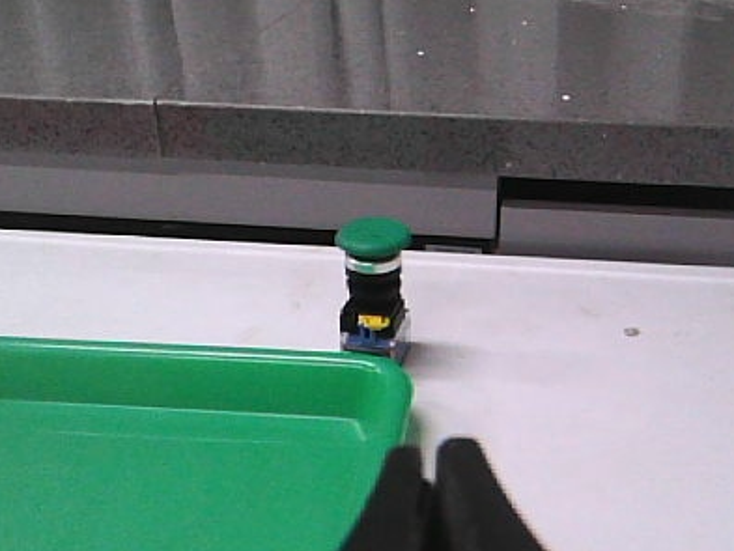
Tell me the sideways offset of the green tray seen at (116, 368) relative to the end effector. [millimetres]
154 millimetres left

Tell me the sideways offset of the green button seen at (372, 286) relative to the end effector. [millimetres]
29 millimetres left

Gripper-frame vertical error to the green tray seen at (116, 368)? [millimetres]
135 millimetres down

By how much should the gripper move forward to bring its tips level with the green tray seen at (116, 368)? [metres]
0.306 metres

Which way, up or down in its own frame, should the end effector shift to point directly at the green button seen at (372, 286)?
down

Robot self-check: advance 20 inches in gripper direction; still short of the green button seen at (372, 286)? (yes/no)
no

